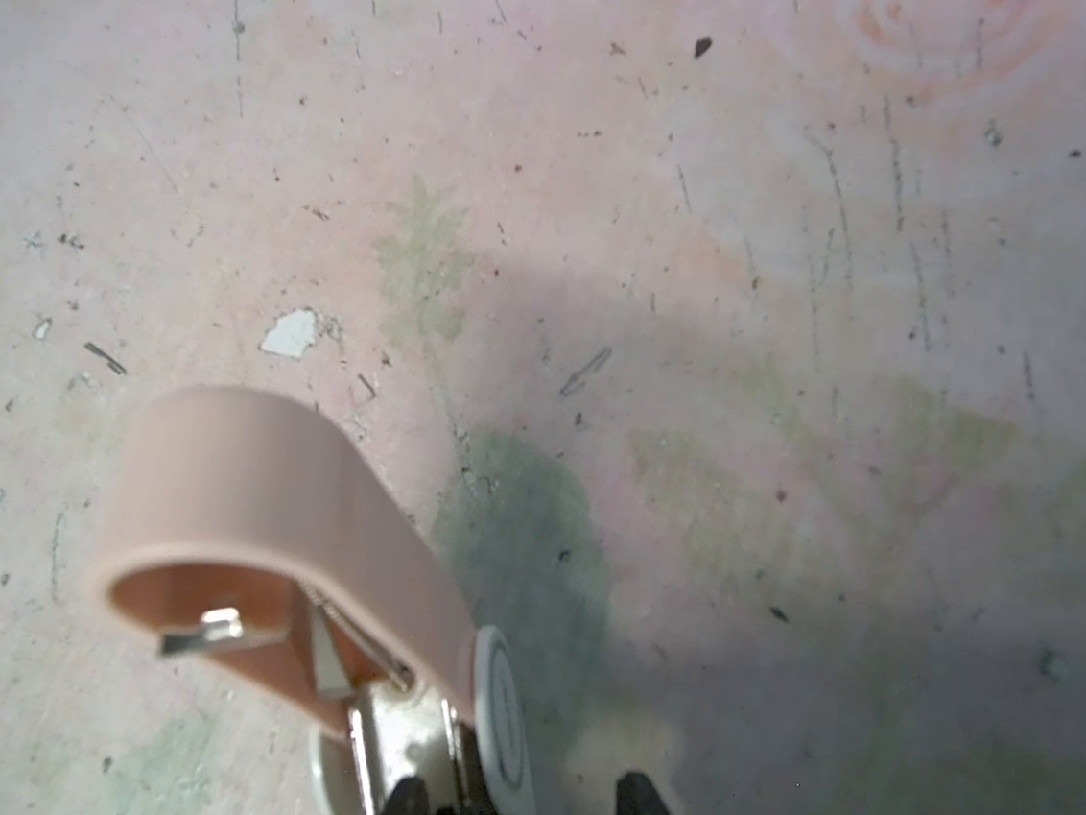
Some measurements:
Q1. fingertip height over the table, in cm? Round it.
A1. 2 centimetres

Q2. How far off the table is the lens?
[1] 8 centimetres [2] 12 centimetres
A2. 2

